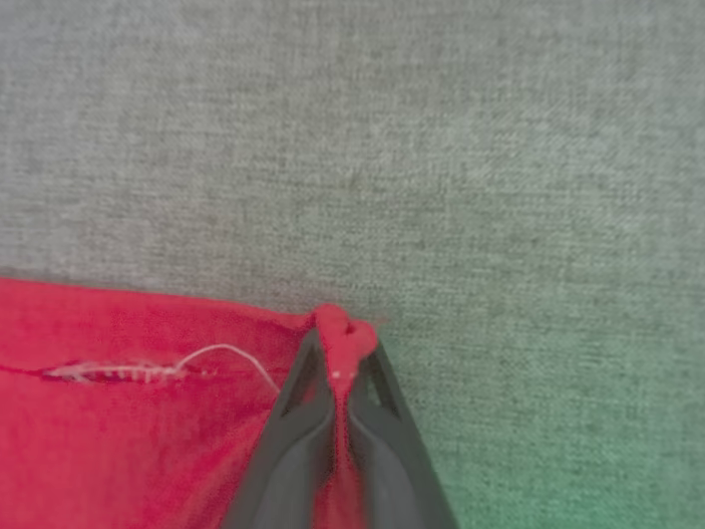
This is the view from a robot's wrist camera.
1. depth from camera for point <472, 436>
90 mm
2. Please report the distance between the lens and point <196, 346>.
91 mm
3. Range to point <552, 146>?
92 mm
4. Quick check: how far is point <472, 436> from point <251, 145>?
68 mm
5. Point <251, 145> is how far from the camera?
95 mm
